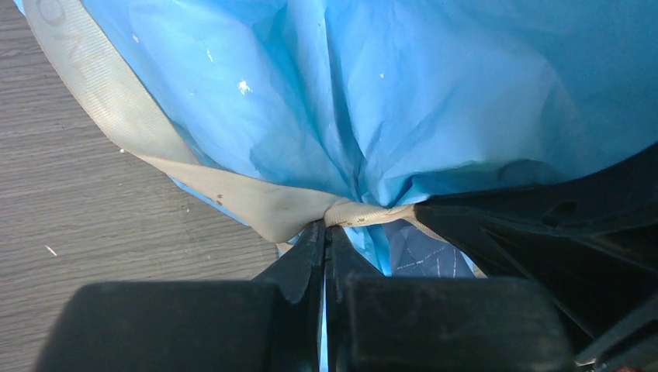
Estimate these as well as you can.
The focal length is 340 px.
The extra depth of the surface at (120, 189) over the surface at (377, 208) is 4.6 cm.
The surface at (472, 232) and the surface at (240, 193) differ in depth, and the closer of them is the surface at (472, 232).
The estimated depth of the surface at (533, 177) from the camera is 11.1 cm.
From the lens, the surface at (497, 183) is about 11.8 cm away.
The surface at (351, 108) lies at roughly 12.8 cm from the camera.
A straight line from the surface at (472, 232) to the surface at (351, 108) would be 6.3 cm long.
